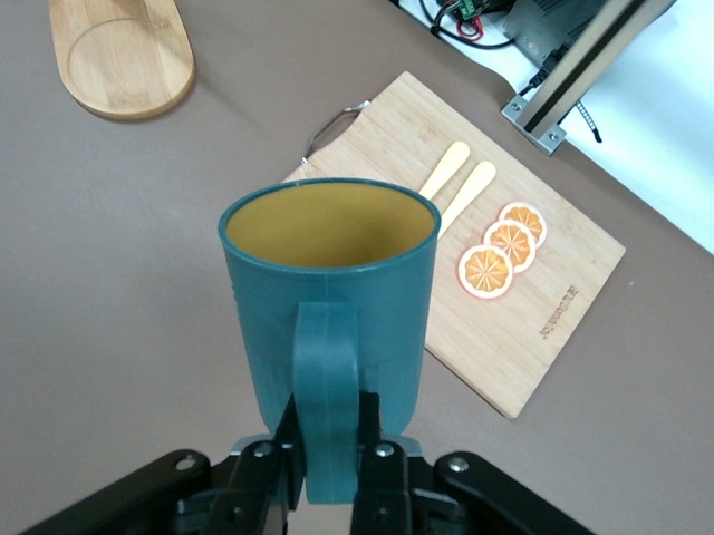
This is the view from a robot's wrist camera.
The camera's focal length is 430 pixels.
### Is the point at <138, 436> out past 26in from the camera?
No

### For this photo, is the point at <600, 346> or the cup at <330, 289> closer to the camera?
The cup at <330, 289>.

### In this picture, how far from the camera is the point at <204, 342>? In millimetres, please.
It's roughly 408mm from the lens.

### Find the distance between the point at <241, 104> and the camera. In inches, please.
19.2in or so.

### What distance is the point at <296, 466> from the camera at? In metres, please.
Approximately 0.131m.

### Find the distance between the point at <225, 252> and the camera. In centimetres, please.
About 15.0cm from the camera.

